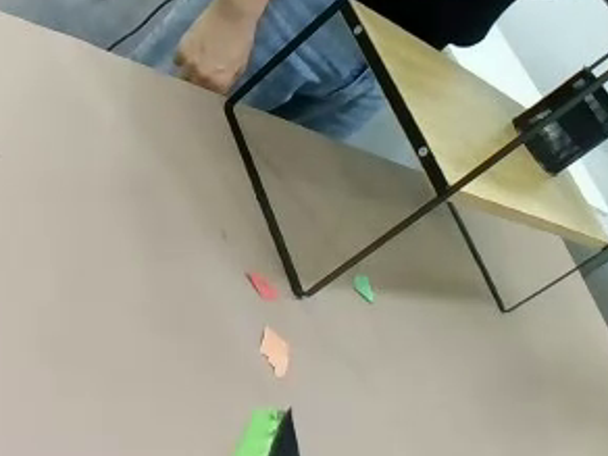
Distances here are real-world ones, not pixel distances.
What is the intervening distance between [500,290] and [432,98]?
42.0 cm

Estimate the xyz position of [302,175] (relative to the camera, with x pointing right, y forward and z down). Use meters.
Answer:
(-0.001, 0.734, -0.051)

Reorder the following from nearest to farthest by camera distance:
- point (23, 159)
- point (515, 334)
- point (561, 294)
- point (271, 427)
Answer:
point (271, 427) < point (23, 159) < point (515, 334) < point (561, 294)

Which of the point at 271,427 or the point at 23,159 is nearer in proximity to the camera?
the point at 271,427

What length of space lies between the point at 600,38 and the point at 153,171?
213.4 centimetres

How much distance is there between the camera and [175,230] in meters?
0.551

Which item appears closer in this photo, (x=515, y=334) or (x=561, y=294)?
(x=515, y=334)

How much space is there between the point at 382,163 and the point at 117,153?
16.05 inches

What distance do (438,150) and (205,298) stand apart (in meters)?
0.202

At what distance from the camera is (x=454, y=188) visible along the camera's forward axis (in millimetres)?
537

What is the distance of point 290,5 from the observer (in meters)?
0.795

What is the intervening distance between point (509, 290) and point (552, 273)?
22.6cm

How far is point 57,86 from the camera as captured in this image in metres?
0.539

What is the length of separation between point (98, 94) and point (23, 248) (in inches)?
7.16

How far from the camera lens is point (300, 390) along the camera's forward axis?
0.551 m

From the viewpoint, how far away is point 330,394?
1.882 feet

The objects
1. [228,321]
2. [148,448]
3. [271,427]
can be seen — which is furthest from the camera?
[228,321]

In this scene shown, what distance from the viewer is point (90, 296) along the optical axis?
17.84 inches

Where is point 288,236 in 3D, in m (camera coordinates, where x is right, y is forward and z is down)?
(-0.014, 0.655, 0.007)

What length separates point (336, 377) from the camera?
0.593 m

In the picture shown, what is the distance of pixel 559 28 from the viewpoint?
2.276 metres

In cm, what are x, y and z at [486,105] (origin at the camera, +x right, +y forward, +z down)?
(18.1, 72.8, -12.2)

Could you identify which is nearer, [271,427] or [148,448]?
[271,427]
